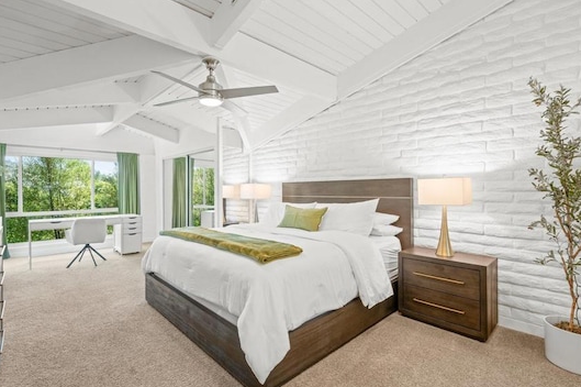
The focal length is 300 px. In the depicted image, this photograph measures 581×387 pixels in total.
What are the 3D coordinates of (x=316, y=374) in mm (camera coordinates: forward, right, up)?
(2018, 171, -1214)

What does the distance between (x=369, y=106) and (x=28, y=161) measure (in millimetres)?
6426

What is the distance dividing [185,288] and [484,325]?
244 centimetres

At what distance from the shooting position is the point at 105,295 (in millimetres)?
3452

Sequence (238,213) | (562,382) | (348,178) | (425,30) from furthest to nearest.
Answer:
(238,213) → (348,178) → (425,30) → (562,382)

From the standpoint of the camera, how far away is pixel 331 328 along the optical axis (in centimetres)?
224

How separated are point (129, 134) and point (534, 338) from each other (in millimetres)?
7518

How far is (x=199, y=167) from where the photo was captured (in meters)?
6.61

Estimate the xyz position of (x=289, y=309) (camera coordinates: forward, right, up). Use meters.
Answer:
(1.92, -0.01, -0.74)

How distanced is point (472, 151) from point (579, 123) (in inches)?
29.1

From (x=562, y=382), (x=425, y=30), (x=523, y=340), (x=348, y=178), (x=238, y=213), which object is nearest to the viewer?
(x=562, y=382)

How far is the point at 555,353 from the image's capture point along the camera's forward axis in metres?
2.20

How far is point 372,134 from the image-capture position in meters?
3.77

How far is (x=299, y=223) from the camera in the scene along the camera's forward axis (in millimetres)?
3538

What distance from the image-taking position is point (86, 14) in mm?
1912

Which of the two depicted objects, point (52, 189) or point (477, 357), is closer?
point (477, 357)

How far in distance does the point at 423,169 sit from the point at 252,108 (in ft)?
8.96

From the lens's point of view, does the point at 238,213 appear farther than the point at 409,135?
Yes

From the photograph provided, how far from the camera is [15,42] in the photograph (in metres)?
2.37

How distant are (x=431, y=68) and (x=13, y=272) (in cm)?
629

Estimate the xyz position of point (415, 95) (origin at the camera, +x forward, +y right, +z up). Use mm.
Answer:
(3388, 1361, 1076)

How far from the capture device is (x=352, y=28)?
308 centimetres

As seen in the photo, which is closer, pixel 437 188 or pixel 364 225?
pixel 437 188
